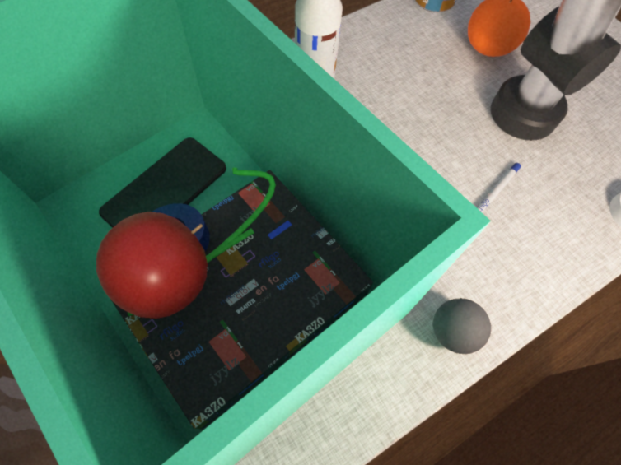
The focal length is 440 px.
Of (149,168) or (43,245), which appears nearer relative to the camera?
(43,245)

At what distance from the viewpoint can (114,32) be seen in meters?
0.416

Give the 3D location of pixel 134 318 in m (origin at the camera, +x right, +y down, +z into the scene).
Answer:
(-0.158, 0.078, 0.390)

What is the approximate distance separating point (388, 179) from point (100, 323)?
29.4cm

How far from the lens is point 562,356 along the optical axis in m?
1.363

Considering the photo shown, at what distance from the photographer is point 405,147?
0.945ft

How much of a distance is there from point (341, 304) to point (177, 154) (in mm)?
281

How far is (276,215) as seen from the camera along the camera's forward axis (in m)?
0.440

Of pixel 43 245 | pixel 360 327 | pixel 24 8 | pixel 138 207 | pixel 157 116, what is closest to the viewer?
pixel 360 327

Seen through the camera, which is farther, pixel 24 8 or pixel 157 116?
pixel 157 116

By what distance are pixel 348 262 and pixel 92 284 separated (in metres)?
0.276

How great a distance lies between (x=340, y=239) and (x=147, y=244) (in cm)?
21.0

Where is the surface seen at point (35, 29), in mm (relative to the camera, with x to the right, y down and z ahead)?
(-235, -173, 366)

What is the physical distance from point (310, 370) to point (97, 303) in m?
0.318

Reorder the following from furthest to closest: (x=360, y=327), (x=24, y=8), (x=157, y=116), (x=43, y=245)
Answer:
(x=157, y=116) > (x=43, y=245) > (x=24, y=8) > (x=360, y=327)

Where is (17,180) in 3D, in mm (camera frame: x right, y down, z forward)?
(-316, -56, 465)

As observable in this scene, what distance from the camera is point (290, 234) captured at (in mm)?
431

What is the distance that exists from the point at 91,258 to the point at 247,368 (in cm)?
23.1

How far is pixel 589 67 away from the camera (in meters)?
0.460

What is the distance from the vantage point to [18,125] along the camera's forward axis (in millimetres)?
420

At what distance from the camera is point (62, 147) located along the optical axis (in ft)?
1.549

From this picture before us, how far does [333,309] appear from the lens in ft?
1.311

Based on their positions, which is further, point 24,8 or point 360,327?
point 24,8
